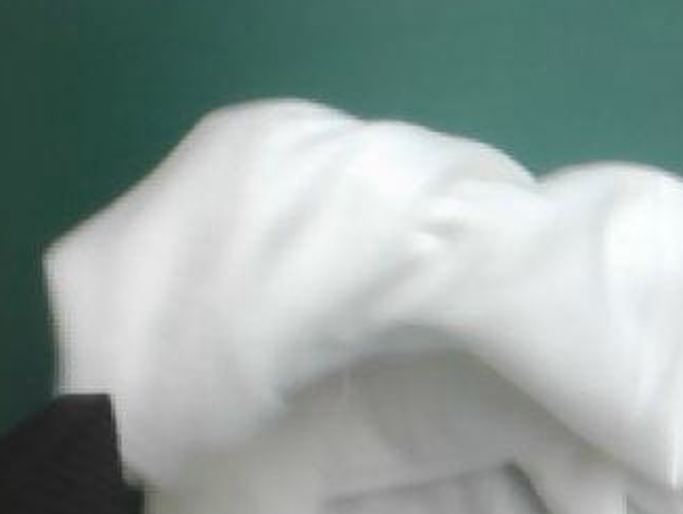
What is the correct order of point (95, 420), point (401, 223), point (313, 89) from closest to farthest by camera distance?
point (95, 420) < point (401, 223) < point (313, 89)

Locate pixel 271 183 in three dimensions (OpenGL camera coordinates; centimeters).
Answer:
(-1.6, 1.7, -24.1)

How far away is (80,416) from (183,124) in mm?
200

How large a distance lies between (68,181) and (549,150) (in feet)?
0.450

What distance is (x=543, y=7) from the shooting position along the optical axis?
0.314 metres

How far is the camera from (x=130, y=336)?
24.0cm

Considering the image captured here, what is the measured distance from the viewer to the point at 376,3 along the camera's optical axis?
31.7 cm

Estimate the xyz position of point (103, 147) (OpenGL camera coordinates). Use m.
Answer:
(-0.067, 0.031, -0.303)

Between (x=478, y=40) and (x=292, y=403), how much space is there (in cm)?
12.4

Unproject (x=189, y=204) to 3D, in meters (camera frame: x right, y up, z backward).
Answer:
(-0.035, 0.012, -0.245)

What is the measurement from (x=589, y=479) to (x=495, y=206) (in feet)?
0.242

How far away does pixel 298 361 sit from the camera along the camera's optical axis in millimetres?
238

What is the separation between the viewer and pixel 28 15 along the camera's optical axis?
320mm

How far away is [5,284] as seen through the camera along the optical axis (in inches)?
11.39

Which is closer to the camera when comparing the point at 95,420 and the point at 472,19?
the point at 95,420

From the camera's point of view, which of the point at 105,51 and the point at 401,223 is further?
the point at 105,51

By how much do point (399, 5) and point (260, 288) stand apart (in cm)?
12.4

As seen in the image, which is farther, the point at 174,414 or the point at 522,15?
the point at 522,15

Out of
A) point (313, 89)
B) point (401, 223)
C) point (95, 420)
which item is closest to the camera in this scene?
point (95, 420)

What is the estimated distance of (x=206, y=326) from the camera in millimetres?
235

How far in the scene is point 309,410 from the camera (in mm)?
266

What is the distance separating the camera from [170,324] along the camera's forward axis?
9.38 inches

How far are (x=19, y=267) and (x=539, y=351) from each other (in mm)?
145
